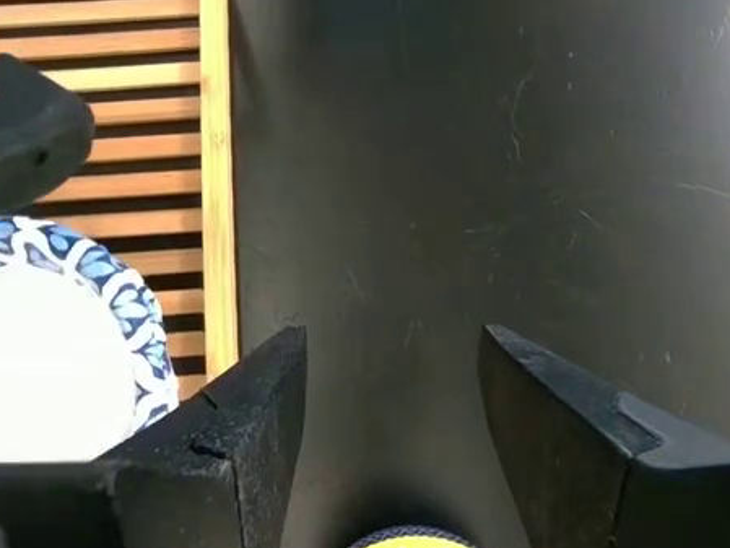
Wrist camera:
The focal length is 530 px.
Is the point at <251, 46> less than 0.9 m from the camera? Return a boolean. true
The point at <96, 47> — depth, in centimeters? approximately 36.5 cm
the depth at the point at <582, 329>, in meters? approximately 0.344 m
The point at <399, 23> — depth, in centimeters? approximately 38.1 cm
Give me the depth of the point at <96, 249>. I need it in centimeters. approximately 26.1 cm
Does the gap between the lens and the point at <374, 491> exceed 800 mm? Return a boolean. false
